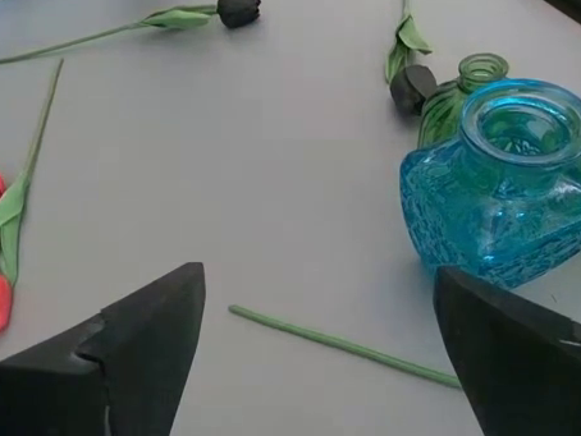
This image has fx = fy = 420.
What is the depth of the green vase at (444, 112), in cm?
24.9
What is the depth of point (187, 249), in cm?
30.4
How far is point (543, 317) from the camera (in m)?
0.077
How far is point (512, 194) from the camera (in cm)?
16.2
